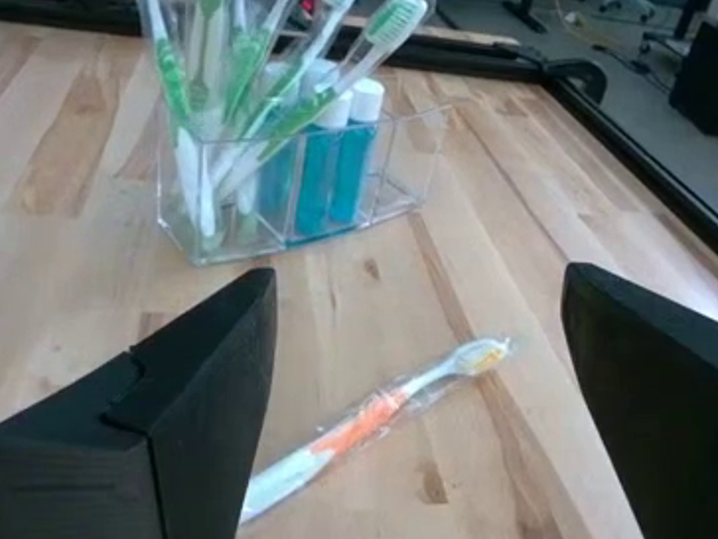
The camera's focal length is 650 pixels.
[request] After going 200mm forward, am I still short of the toothbrushing station seen at [279, 184]?
[reply] Yes
[request] Is the toothbrushing station seen at [279, 184] positioned to the left or right of the gripper in this frame? Tell me briefly.
[reply] My answer: left.
